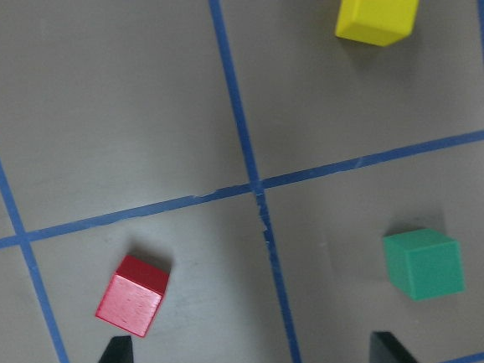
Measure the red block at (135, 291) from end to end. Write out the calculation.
True size ≈ 6.5 cm
Edge pixels: (119, 327), (148, 264)
Size in pixels = √((148 - 119)² + (327 - 264)²) = 69 px
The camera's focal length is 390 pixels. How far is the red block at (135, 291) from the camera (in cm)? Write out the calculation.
Distance = focal length × true size / size in pixels = 390 × 6.5 / 69 = 36.7 cm
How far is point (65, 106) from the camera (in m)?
0.368
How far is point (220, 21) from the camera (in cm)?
36.1
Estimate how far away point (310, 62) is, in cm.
37.0
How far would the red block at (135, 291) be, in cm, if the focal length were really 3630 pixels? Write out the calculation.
Distance = focal length × true size / size in pixels = 3630 × 6.5 / 69 = 342.0 cm
